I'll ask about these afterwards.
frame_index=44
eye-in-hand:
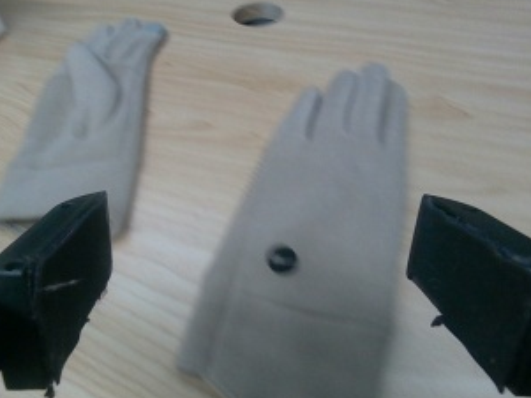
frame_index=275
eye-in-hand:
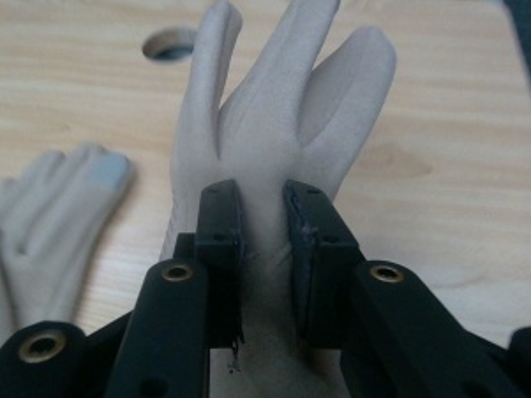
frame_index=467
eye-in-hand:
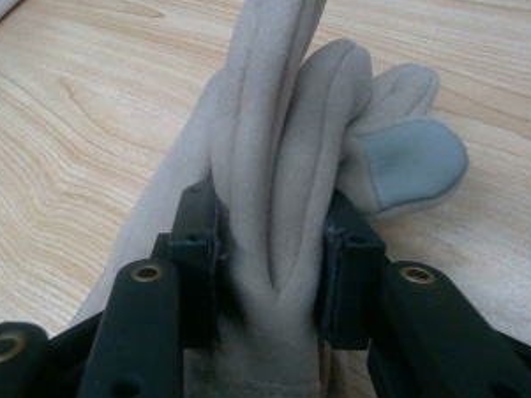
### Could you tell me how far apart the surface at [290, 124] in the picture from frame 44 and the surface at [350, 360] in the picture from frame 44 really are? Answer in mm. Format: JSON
{"answer_mm": 144}

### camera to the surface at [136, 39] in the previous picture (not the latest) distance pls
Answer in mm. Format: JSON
{"answer_mm": 310}

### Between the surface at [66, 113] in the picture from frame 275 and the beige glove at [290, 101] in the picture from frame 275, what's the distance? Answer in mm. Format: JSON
{"answer_mm": 207}

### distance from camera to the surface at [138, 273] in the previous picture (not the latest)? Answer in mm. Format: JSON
{"answer_mm": 189}

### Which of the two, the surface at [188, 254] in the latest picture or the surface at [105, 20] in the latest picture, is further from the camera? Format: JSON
{"answer": "surface at [105, 20] in the latest picture"}

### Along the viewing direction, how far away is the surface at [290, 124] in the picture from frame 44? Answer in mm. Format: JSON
{"answer_mm": 248}

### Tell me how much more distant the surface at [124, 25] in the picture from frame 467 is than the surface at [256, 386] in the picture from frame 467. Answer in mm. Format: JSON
{"answer_mm": 116}

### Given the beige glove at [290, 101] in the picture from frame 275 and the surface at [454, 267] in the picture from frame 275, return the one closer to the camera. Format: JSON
{"answer": "beige glove at [290, 101] in the picture from frame 275"}

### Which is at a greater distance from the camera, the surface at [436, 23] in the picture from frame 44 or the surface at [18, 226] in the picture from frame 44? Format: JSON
{"answer": "surface at [436, 23] in the picture from frame 44"}

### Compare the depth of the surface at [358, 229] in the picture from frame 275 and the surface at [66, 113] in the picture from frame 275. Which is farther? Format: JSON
{"answer": "surface at [66, 113] in the picture from frame 275"}

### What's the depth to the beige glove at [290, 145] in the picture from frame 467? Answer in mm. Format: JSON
{"answer_mm": 91}

